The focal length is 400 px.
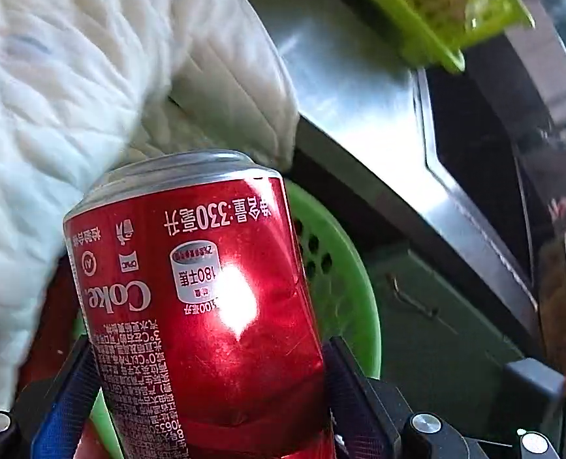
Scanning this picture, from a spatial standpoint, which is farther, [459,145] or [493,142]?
[493,142]

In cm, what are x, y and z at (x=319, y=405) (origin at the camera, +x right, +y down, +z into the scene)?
(1.1, 4.7, 10.0)

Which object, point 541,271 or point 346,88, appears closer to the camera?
point 346,88

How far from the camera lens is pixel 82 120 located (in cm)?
16.5

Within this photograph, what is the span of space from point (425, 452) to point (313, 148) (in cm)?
27.2

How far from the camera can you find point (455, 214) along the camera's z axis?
432mm

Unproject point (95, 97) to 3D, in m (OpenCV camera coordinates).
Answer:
(-0.088, -0.065, 0.172)

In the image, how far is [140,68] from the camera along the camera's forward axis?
19.8 cm

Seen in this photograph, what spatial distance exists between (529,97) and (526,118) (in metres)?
0.060

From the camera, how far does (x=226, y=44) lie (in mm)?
248

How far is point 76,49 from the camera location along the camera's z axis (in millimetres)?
167

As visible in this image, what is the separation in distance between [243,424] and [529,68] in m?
0.915

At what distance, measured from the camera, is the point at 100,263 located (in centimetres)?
8.4

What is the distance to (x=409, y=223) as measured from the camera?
1.252ft

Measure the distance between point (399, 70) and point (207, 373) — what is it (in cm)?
45.9

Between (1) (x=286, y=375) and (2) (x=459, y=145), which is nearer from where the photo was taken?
(1) (x=286, y=375)

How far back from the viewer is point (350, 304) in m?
0.383
